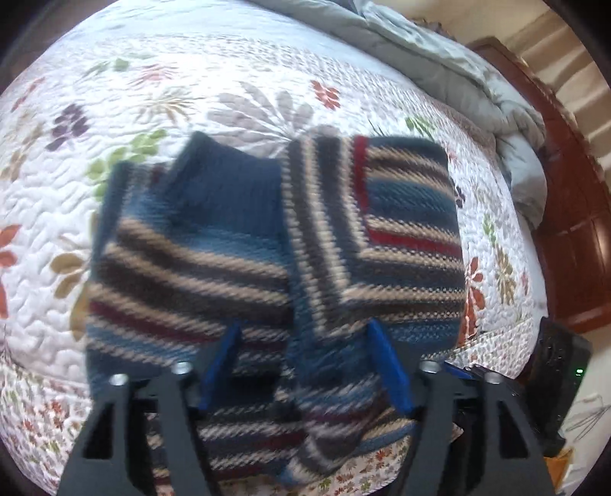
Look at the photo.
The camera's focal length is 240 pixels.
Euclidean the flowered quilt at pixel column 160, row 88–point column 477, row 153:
790 mm
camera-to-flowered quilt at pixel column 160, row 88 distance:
202 mm
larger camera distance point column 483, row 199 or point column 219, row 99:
Point column 483, row 199
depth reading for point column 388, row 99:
409 mm
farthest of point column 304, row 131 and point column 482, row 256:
Point column 482, row 256
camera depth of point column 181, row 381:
62 mm
